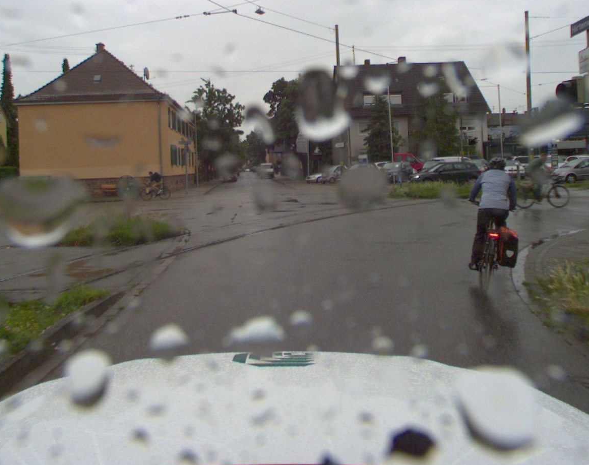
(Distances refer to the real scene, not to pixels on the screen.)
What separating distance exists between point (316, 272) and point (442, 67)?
59.1 m

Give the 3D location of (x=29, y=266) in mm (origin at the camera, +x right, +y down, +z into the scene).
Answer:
(-4509, 565, 8272)

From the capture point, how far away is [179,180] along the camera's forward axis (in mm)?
40187

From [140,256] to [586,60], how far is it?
25.9 ft

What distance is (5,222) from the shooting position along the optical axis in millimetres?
16718

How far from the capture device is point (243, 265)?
792cm

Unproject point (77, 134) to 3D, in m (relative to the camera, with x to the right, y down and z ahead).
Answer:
(-15.13, -6.70, 32.92)

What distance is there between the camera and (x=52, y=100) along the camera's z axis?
106 feet

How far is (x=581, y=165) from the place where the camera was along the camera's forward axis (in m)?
31.4

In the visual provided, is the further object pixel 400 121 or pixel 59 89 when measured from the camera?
pixel 400 121

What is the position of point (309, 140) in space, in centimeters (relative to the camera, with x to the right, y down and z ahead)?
(141, -911, 4831)

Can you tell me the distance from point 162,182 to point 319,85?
33.4 m

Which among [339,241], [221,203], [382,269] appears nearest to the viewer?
[382,269]

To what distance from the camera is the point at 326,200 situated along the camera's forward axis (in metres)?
21.4

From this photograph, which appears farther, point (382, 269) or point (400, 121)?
point (400, 121)

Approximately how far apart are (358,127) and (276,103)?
10.0 m

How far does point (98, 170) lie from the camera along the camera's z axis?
33443 mm

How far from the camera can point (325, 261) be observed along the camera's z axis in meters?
8.21

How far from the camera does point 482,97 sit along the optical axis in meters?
55.9

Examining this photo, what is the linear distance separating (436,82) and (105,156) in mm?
35694

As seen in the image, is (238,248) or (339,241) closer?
(238,248)

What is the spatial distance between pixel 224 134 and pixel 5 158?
24.2 metres

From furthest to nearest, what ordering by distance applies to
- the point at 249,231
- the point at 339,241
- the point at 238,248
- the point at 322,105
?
the point at 322,105 > the point at 249,231 > the point at 339,241 > the point at 238,248
